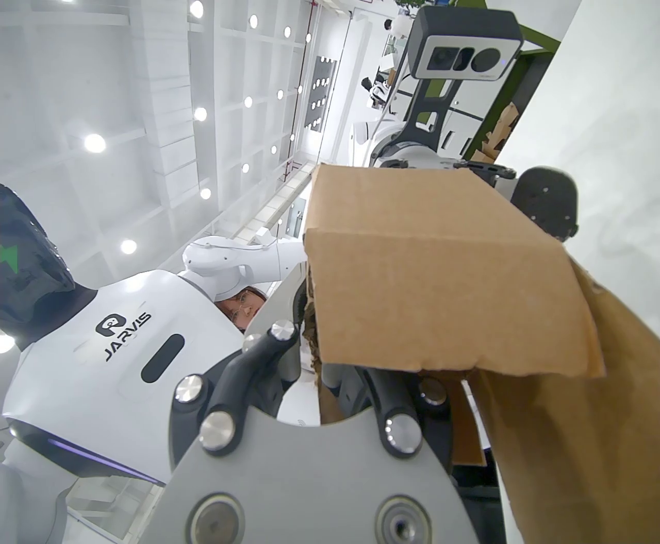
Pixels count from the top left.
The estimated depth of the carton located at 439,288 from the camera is seven centimetres.
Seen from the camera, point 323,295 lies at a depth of seven centimetres.
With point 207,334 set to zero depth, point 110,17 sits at two hundred eleven centimetres.
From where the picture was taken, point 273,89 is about five hundred twenty-eight centimetres away.
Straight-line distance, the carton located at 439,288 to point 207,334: thirty-nine centimetres.
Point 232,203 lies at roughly five hundred forty-three centimetres from the camera.
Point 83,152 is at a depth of two hundred eighty-nine centimetres.
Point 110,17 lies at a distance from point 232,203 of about three hundred thirty-five centimetres.
